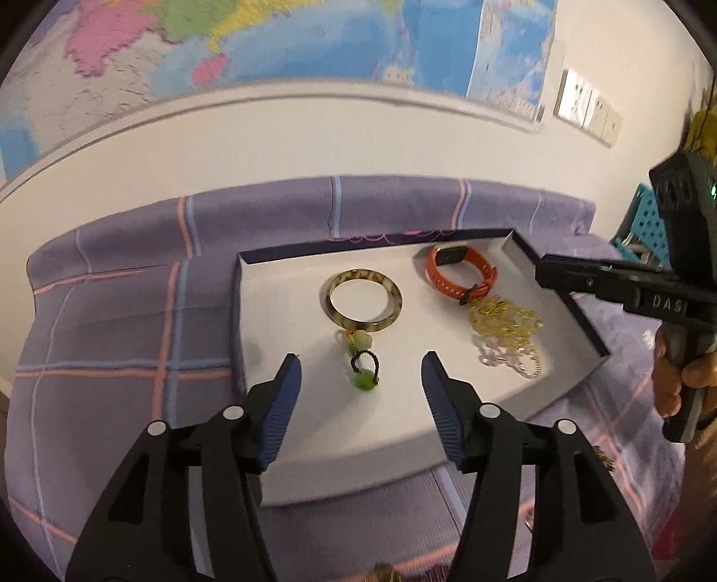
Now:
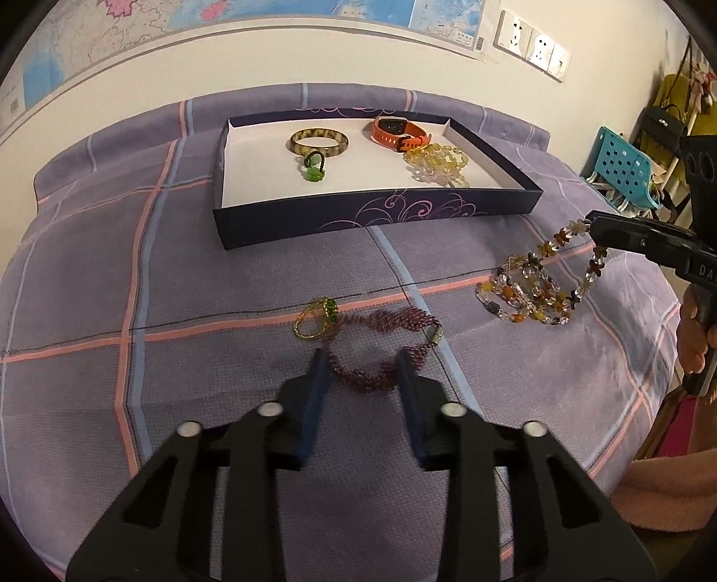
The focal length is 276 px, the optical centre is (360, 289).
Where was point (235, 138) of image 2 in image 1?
[253, 276]
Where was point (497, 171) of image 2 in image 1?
[563, 314]
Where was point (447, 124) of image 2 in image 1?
[508, 237]
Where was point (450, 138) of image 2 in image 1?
[511, 255]
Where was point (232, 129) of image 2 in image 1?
[246, 267]
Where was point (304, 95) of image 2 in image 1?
[336, 197]
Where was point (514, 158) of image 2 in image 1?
hidden
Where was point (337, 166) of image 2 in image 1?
[391, 352]
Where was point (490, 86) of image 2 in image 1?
[546, 163]
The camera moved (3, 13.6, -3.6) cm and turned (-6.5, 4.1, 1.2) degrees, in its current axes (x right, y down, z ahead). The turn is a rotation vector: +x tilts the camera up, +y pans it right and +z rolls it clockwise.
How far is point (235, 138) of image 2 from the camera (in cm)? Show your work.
In image 1: (253, 276)
Lens distortion: too large to triangulate
Depth: about 24.8 cm
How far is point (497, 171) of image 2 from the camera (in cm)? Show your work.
In image 1: (563, 314)
Lens distortion: too large to triangulate
Depth: about 28.0 cm
